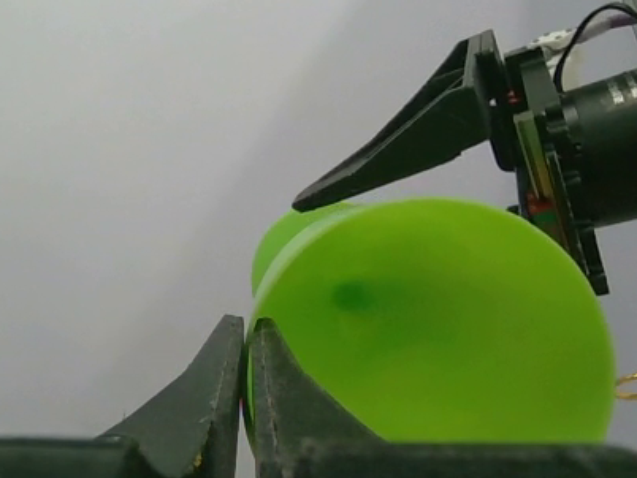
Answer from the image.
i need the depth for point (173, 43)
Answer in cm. Roughly 58.4 cm
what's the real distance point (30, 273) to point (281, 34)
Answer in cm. Roughly 33.3 cm
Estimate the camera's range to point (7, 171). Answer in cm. Roughly 52.5 cm
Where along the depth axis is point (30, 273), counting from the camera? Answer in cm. Roughly 52.0 cm
